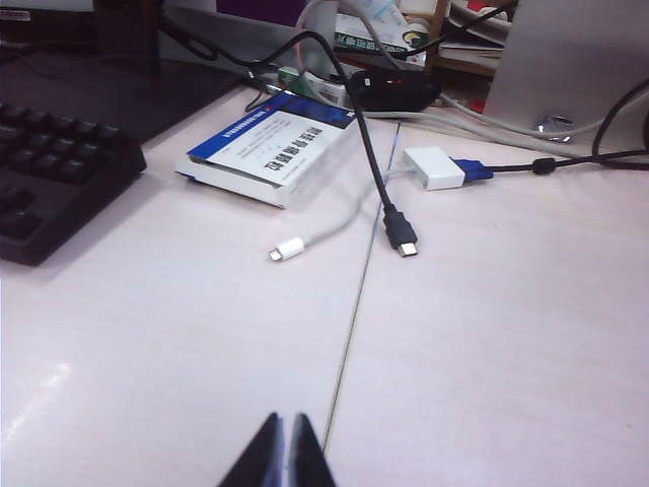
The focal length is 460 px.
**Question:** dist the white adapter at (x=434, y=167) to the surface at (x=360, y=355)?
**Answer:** The distance is about 0.232 m.

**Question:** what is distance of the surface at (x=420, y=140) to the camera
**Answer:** The surface at (x=420, y=140) sits about 0.519 m away.

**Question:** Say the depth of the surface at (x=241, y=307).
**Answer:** Roughly 0.288 m.

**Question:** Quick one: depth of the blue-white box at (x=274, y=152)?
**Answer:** That's 0.406 m.

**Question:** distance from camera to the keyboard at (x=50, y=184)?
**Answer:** Somewhere near 0.320 m.

